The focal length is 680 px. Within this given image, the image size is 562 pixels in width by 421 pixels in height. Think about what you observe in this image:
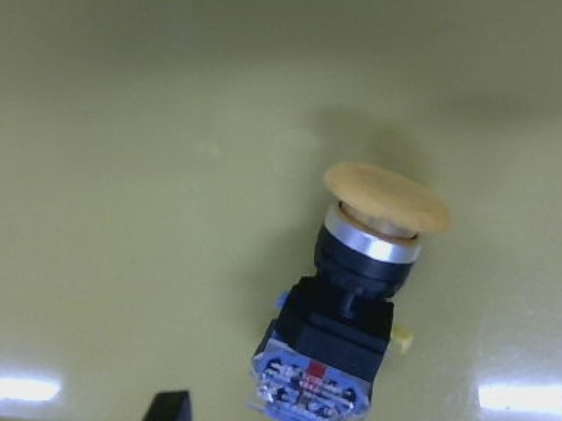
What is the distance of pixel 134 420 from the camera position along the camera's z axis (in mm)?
249

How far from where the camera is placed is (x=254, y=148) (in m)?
0.22

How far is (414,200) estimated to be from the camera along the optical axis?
0.19 meters

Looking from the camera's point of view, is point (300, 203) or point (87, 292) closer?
point (300, 203)

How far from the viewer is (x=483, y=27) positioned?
19.7 centimetres

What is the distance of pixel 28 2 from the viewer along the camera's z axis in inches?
8.75

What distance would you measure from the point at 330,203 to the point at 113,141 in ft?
0.24

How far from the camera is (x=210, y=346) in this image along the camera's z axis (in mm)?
237

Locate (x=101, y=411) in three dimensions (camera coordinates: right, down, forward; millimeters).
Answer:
(-63, 71, 251)

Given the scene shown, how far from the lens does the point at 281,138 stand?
0.22 m

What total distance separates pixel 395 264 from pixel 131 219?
0.09 metres

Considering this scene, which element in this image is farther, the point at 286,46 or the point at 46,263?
the point at 46,263

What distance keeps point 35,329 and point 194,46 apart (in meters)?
0.12

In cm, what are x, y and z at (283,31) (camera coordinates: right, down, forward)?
(0.1, -5.6, 20.8)

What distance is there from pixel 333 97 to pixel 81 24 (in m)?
0.09

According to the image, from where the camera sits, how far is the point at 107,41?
8.67 inches

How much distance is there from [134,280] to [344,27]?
11.0 cm

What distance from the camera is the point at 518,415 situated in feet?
0.73

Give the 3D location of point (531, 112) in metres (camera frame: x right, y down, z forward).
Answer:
(0.076, -0.030, 0.200)

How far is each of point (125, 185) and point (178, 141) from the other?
2.4 cm
